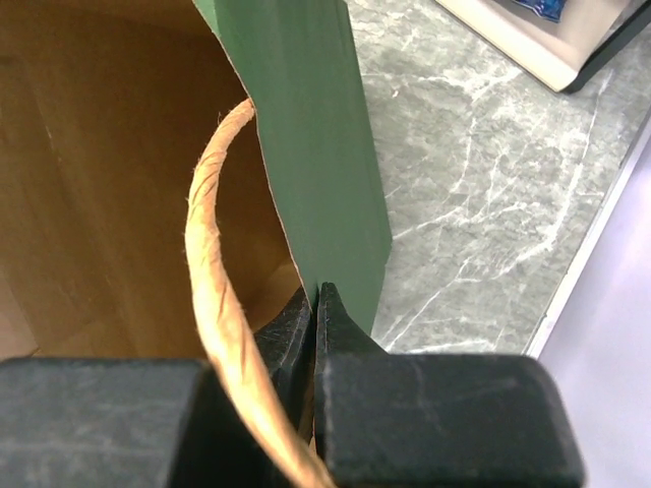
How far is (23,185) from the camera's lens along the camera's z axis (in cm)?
16.4

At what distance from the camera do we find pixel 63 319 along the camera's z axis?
0.561 feet

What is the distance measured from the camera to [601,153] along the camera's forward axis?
0.442m

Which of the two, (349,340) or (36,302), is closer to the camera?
(349,340)

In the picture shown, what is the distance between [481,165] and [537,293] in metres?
0.157

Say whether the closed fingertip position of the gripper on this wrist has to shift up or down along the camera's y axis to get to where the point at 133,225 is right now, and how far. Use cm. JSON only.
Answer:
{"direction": "up", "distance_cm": 2.7}

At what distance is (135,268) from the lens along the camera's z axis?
205mm

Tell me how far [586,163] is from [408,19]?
253mm

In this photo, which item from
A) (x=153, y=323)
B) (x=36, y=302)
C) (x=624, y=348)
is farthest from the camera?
(x=624, y=348)

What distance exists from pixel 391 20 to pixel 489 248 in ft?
0.884

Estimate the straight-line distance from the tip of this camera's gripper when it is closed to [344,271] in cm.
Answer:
2.9

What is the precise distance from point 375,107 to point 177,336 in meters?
0.316

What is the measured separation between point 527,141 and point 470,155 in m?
0.066

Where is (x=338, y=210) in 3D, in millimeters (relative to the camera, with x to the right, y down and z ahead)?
(2, -14, 176)

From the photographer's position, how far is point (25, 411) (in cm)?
3.1

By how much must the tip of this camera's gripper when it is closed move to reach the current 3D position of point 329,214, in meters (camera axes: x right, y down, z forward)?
(0.004, -0.030, 0.015)

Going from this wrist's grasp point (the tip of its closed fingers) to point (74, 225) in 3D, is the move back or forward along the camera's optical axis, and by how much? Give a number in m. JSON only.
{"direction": "forward", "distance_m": 0.033}

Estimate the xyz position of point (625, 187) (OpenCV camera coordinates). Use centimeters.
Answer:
(33.2, -6.1, 44.9)

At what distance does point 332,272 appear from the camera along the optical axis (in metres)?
0.160

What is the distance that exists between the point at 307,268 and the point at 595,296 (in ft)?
1.447

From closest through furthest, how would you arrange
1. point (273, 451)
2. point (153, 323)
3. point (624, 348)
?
point (273, 451), point (153, 323), point (624, 348)

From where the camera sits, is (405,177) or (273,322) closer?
(273,322)

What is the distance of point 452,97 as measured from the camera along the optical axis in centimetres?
43.3

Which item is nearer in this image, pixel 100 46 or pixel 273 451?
pixel 273 451

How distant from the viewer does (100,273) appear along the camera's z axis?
18.9 centimetres

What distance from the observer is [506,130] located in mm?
437

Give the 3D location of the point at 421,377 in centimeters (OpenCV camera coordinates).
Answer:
(0.7, 1.1, 3.3)
